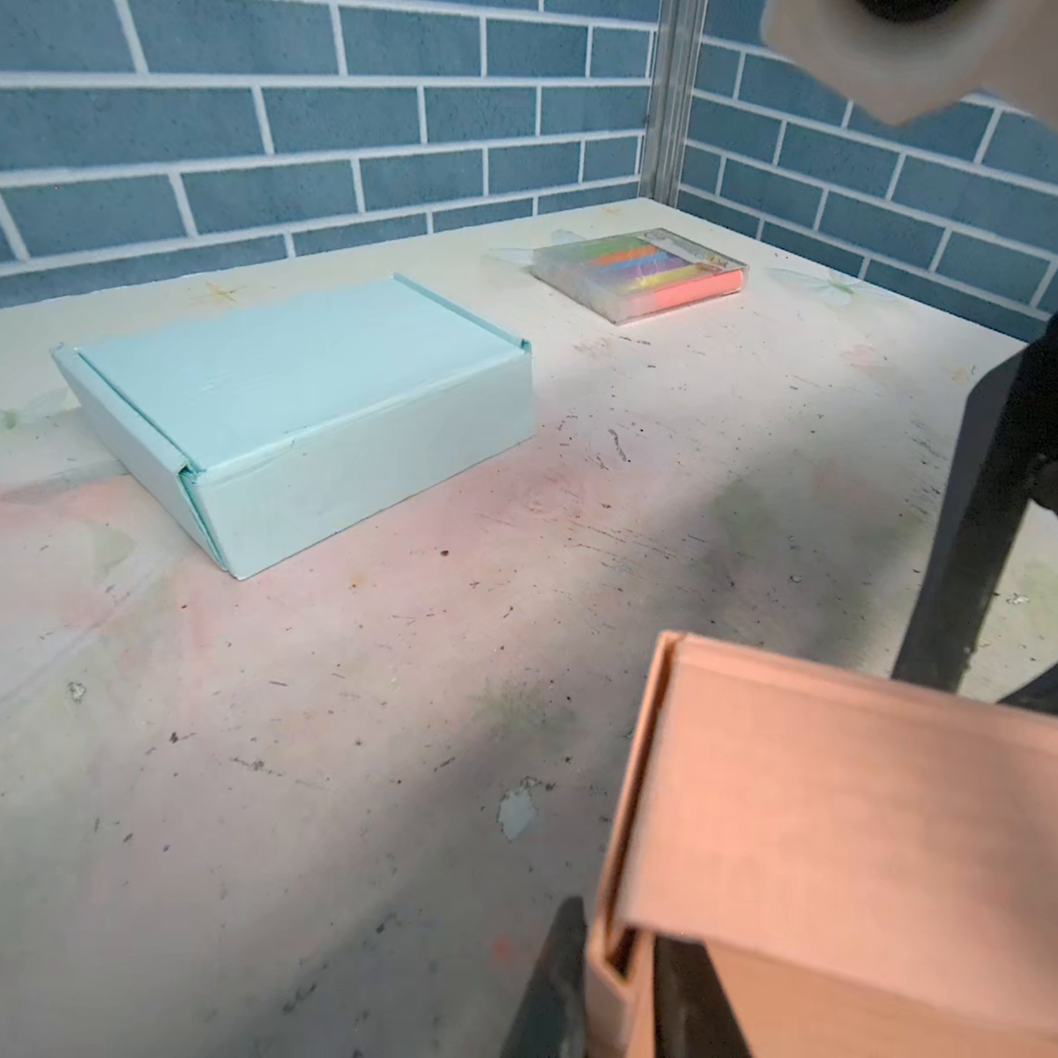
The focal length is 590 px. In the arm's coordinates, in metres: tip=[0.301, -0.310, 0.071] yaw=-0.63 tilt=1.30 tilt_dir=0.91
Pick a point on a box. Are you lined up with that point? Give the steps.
Box: at (302, 409)
Spot straight below the gripper: (612, 922)
Gap right in the picture ≈ -0.115 m
Gap up in the picture ≈ 0.169 m
Picture right, in the arm's axes = (cos(yaw), sin(yaw)) = (cos(-0.63), sin(-0.63)) = (0.808, -0.589)
Picture up, in the arm's axes = (-sin(yaw), cos(yaw)) = (0.589, 0.808)
Move = gap right * picture right + gap up * picture up = -0.115 * (0.808, -0.589) + 0.169 * (0.589, 0.808) = (0.007, 0.204) m
New position = tip + move = (0.301, -0.310) + (0.007, 0.204) = (0.308, -0.106) m
Distance to move = sqrt(0.007^2 + 0.204^2) = 0.204 m
Lined up (within 0.02 m)? 0.204 >= 0.02, so no
